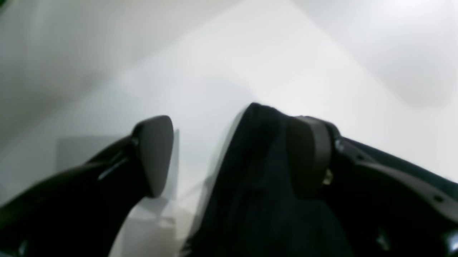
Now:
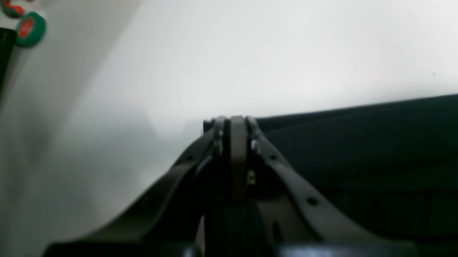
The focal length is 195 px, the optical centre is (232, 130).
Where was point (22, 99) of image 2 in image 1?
out of view
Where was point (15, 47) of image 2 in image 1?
out of view
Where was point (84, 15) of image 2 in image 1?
out of view
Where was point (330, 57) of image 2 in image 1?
out of view
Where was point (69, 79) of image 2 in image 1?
out of view
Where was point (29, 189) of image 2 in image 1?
out of view
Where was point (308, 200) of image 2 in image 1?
on the gripper
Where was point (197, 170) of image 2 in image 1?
on the gripper
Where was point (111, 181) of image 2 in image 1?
out of view
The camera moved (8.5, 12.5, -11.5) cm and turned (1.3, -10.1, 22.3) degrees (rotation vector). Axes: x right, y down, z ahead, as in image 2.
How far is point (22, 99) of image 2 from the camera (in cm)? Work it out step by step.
Match in image 1: out of view, so can't triangulate
Estimated depth ≈ 28.6 cm
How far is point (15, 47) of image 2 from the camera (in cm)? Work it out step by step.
Match in image 1: out of view, so can't triangulate
Estimated depth ≈ 29.4 cm
